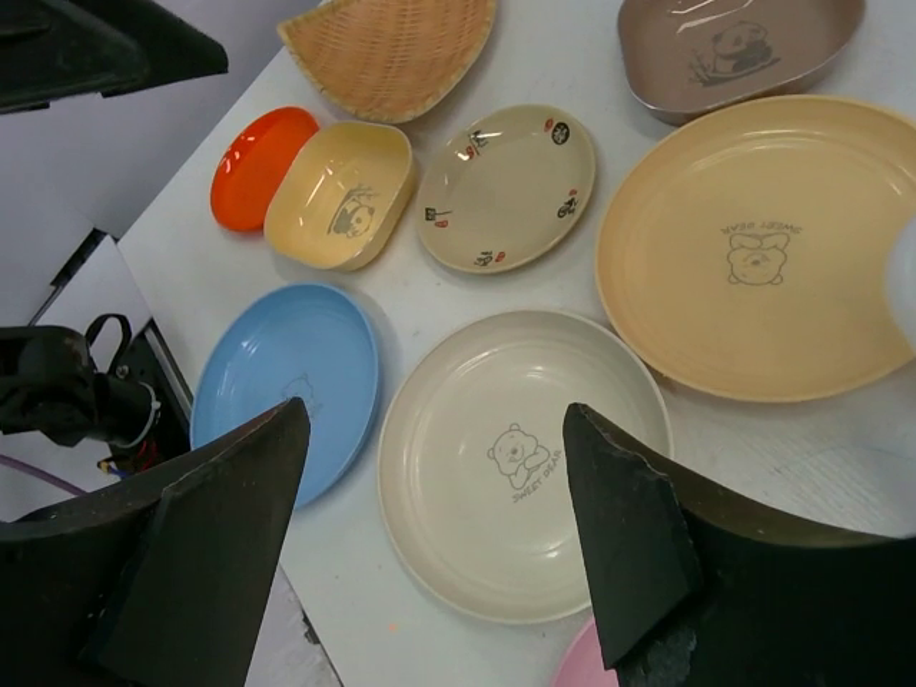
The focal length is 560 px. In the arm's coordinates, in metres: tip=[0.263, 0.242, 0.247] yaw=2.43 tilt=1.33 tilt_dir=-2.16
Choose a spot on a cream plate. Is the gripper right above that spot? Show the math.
Cream plate: at (523, 458)
Spot straight below the gripper: (613, 516)
Offset right in the image ~ -0.055 m
Offset up in the image ~ 0.040 m
Image right, in the arm's axes = (cos(yaw), sin(yaw)) = (cos(2.43), sin(2.43)) = (-0.757, 0.653)
Image up, in the arm's axes = (-sin(yaw), cos(yaw)) = (-0.653, -0.757)
Move = offset right * image right + offset up * image up = -0.055 * (-0.757, 0.653) + 0.040 * (-0.653, -0.757) = (0.016, -0.066) m
Target = tip + move = (0.263, 0.242) + (0.016, -0.066) = (0.279, 0.176) m
Length of the move = sqrt(0.016**2 + (-0.066)**2) = 0.068 m
Lined up (within 0.02 m)? 0.068 >= 0.02, so no
